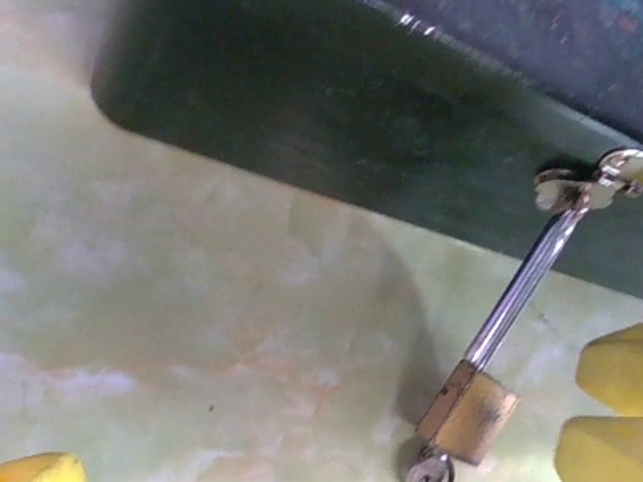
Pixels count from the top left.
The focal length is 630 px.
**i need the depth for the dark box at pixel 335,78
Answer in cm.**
Roughly 13.5 centimeters.

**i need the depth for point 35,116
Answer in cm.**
Roughly 16.3 centimeters.

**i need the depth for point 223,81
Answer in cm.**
Roughly 14.2 centimeters.

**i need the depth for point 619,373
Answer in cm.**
Roughly 17.7 centimeters.

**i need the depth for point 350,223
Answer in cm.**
Roughly 19.9 centimeters.

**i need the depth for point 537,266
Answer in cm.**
Roughly 16.3 centimeters.

